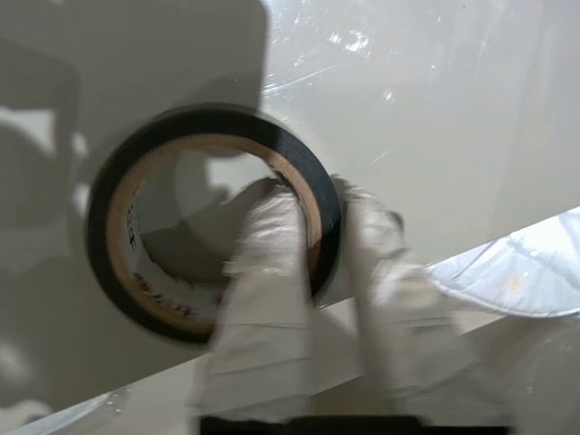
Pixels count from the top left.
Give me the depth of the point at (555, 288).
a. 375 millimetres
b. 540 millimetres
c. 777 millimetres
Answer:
a
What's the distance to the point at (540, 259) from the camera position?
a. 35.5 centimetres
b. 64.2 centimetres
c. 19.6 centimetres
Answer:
a
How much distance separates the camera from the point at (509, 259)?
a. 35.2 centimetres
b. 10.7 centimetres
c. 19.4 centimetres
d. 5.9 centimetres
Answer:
a
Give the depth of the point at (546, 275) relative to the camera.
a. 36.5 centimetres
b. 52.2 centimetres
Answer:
a
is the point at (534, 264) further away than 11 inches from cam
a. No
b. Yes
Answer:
b
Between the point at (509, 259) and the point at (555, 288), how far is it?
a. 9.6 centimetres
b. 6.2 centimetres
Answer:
b
